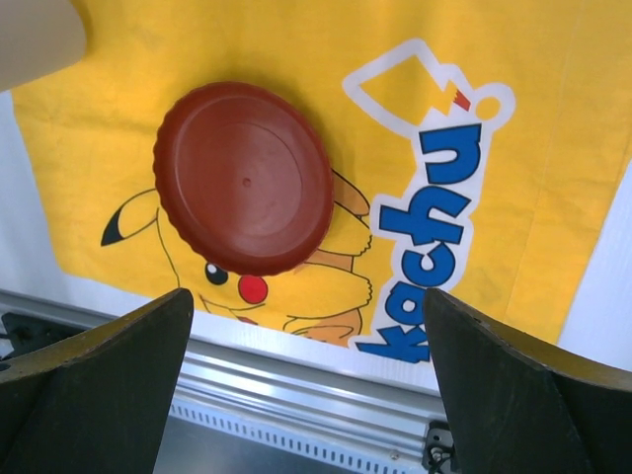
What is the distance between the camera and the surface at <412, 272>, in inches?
13.4
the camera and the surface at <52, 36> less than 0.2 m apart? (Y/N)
N
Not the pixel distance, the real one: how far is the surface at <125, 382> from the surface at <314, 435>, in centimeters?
43.0
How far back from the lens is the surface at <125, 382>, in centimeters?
9.5
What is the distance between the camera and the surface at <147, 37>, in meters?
0.323
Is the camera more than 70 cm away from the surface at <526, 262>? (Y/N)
N
